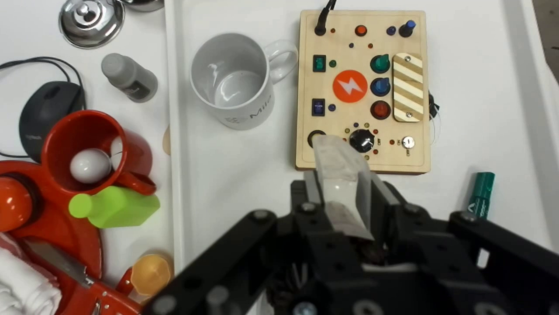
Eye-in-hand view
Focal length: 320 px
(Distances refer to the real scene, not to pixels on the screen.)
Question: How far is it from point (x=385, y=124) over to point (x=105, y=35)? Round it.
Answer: about 15 in

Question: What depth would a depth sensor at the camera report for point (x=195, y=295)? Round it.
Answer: about 3 in

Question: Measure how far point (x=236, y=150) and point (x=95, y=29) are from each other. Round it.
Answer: about 10 in

